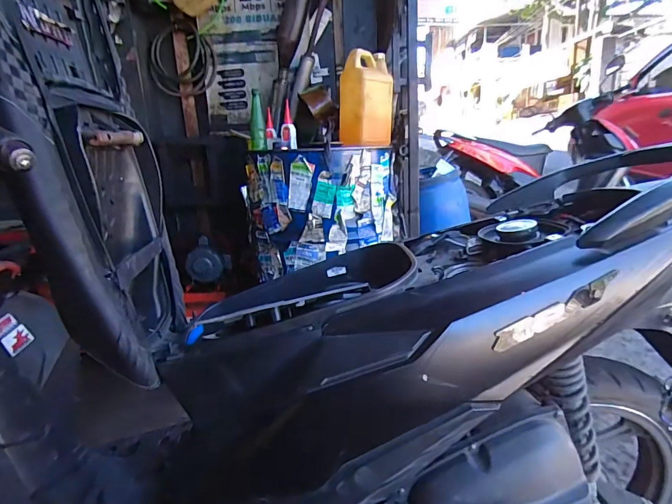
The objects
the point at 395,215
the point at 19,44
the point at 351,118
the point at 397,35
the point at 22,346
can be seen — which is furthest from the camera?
the point at 395,215

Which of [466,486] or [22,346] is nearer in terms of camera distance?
[466,486]

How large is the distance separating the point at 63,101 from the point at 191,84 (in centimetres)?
142.4

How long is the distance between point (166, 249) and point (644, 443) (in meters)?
0.906

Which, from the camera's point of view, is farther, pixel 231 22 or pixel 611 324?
pixel 231 22

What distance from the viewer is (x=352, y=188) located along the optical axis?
4.172ft

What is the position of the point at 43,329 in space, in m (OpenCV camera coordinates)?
(-0.544, 0.144, 0.715)

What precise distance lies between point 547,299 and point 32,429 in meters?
0.758

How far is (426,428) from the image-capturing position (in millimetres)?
426

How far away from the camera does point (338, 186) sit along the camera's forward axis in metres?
1.261

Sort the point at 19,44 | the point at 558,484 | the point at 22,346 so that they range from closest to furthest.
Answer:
the point at 19,44, the point at 558,484, the point at 22,346

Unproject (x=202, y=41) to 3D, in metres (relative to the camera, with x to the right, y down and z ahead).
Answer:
(-0.567, -0.896, 1.636)

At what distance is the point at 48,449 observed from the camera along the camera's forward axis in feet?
2.059

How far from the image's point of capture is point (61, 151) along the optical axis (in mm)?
421

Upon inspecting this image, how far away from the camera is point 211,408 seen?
0.512m

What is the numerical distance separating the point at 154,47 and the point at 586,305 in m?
1.831

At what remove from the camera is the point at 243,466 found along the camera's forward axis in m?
0.490

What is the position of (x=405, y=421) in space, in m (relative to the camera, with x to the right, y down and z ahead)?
(0.077, 0.190, 0.429)

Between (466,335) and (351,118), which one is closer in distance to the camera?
(466,335)

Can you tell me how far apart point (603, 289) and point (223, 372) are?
0.467 m

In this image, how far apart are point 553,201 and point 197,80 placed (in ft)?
5.173

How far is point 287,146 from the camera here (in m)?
1.305

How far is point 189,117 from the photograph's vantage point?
5.701 feet
